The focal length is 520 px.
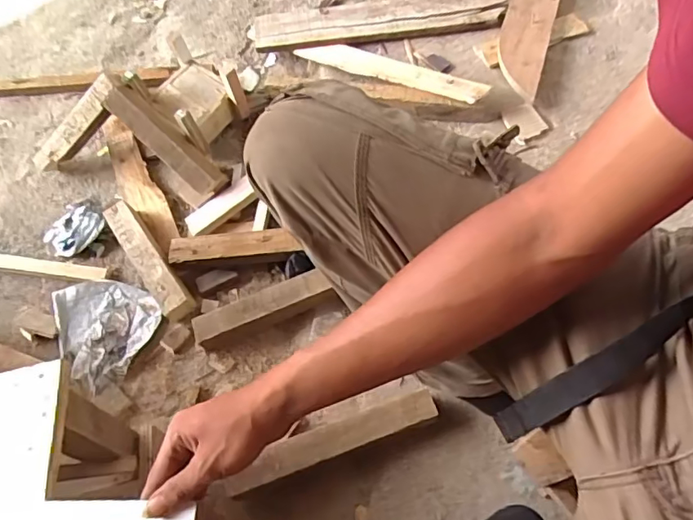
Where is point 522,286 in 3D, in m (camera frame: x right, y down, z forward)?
(0.120, 0.018, 0.359)

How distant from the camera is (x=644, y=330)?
0.365 m

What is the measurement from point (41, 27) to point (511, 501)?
138.3cm

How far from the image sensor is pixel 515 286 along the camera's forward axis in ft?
1.179

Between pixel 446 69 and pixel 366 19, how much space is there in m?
0.217

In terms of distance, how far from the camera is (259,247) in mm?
832

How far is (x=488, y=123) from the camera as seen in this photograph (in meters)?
0.965

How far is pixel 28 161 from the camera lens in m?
1.018

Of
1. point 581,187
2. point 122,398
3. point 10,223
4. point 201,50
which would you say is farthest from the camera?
point 201,50

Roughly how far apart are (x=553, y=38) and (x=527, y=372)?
88.8 centimetres

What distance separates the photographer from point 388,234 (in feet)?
1.387

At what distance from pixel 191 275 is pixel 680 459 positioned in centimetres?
70.1

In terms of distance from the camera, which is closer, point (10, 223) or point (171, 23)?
point (10, 223)

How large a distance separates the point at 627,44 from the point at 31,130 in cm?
124.5

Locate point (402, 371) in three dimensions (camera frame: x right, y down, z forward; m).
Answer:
(0.043, 0.084, 0.405)

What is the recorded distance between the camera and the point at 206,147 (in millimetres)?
947

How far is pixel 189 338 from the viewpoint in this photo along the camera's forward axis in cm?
82.2

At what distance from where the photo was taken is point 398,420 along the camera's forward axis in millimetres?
694

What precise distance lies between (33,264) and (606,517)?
912mm

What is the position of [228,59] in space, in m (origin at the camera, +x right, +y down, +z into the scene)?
(-0.256, -0.437, 1.107)

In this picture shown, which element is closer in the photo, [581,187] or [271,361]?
[581,187]

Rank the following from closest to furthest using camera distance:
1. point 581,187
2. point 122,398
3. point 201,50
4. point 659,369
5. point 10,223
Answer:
1. point 581,187
2. point 659,369
3. point 122,398
4. point 10,223
5. point 201,50

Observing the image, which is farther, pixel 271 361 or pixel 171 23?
pixel 171 23
